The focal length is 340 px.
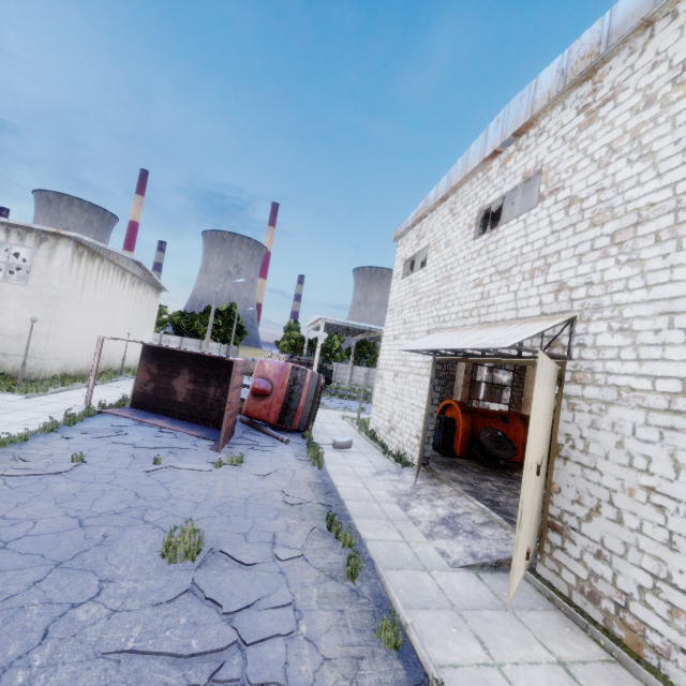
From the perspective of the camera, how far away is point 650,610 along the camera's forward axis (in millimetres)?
5082

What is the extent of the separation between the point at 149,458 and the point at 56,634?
625 centimetres

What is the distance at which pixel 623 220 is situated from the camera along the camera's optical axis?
21.5ft

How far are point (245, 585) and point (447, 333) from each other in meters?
8.76

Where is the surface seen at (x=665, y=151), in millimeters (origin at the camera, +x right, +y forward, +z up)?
(5642, 6008, 3351)

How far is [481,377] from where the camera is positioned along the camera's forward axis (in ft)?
134

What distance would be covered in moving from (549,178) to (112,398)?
20288 millimetres

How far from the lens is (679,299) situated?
213 inches

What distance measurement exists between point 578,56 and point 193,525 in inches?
511

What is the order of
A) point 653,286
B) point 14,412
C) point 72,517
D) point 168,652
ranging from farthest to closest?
1. point 14,412
2. point 72,517
3. point 653,286
4. point 168,652

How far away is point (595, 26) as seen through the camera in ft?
25.1

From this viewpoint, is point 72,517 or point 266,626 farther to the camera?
point 72,517

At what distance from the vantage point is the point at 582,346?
6926mm

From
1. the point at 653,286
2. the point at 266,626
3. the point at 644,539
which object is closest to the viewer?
the point at 266,626

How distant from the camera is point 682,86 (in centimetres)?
592

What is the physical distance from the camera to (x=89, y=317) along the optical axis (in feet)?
71.3

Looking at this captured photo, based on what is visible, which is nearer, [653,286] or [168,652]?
[168,652]

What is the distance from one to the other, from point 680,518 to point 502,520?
413cm

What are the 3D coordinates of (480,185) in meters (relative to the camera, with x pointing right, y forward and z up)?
(4.75, 11.83, 5.42)

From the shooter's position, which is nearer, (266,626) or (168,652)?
(168,652)

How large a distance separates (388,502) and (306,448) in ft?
16.6

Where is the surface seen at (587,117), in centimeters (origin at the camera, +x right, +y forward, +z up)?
(557, 780, 513)

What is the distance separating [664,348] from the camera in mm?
5496
